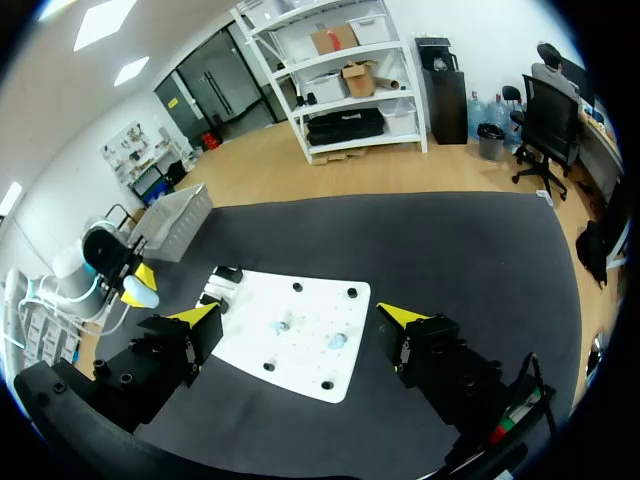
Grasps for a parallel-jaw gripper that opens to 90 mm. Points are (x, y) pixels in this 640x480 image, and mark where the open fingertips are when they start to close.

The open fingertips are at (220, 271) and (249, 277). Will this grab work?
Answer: Yes

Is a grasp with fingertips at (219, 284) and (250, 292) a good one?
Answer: No

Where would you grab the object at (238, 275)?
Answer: [[218, 288], [229, 263]]

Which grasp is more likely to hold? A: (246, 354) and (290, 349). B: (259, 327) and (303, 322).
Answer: B

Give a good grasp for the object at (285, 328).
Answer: [[274, 339], [286, 316]]

